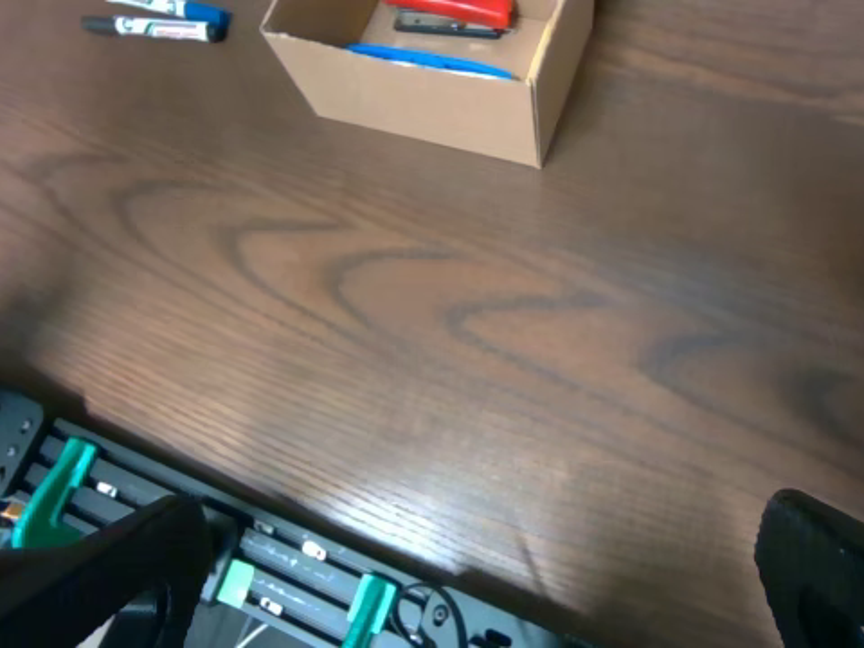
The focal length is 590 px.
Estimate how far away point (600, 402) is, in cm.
38.1
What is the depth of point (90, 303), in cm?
45.8
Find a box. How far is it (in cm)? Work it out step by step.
Pixel: (429, 108)
Opposite edges: (294, 84), (571, 84)
Size in pixels = 571 − 294 = 277 px
Physical size ≈ 20.3 cm
Depth = focal length × physical size / size in pixels = 590 × 20.3 / 277 = 43.2 cm
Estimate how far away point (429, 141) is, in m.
0.45
